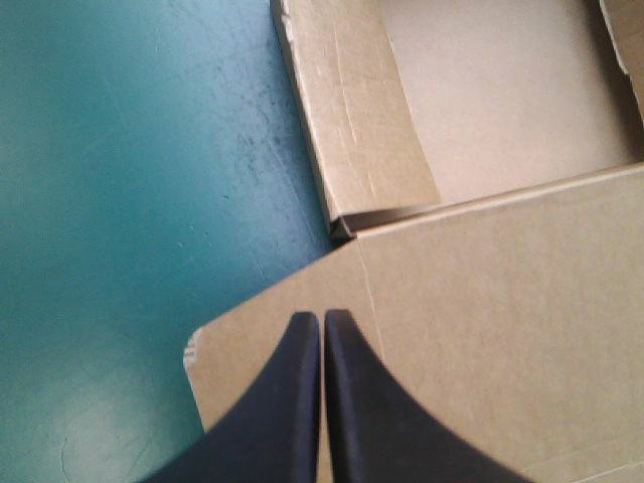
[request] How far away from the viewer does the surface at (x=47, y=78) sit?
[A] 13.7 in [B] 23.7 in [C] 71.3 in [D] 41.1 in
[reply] A
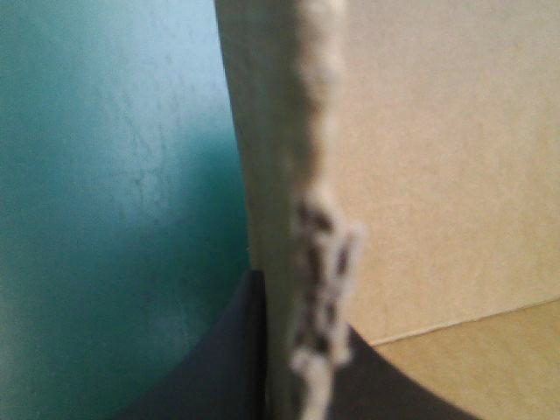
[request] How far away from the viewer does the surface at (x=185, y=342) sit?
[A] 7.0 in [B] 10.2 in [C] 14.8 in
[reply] B
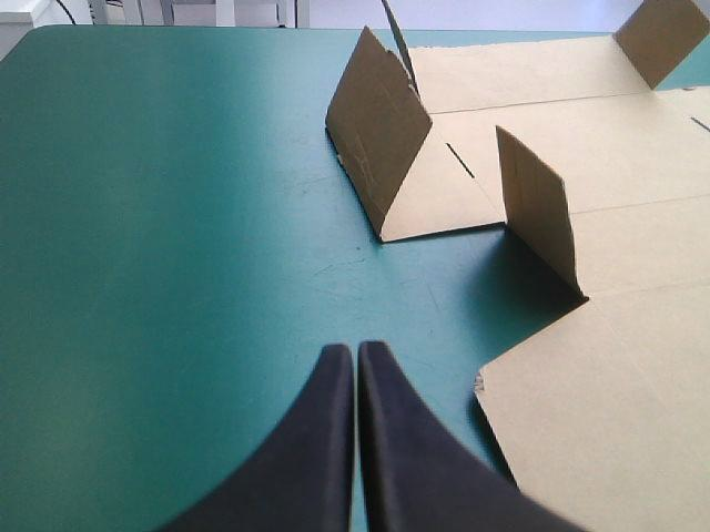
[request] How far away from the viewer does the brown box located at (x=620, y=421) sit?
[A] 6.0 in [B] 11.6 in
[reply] B
